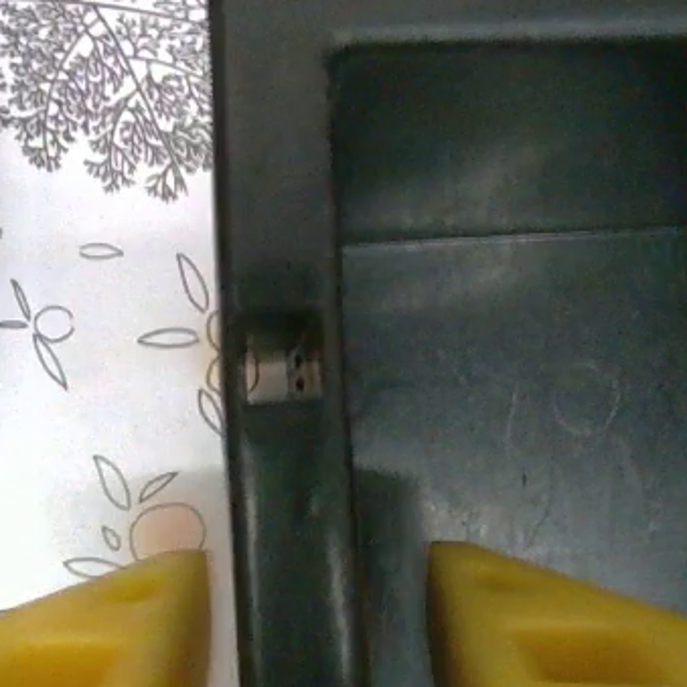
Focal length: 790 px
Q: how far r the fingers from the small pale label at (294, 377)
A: 0.041 meters
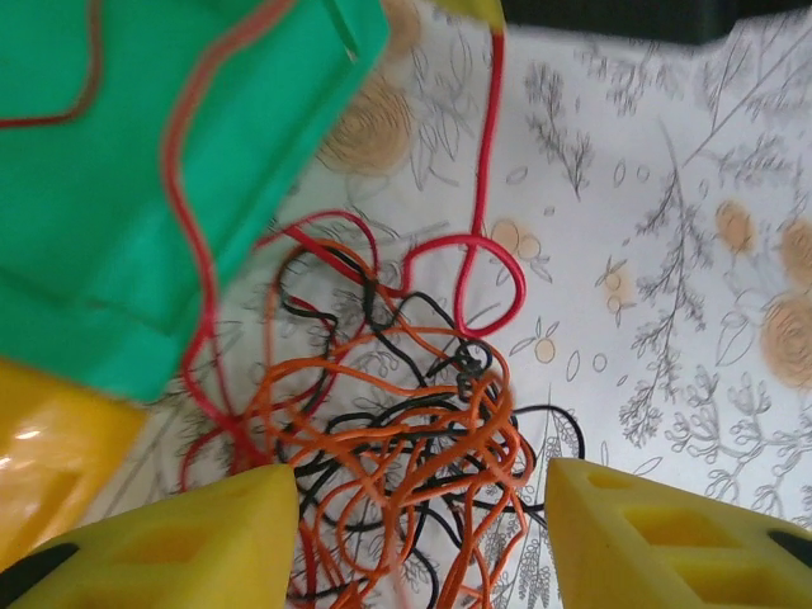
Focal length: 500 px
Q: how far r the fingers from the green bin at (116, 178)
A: 0.122 meters
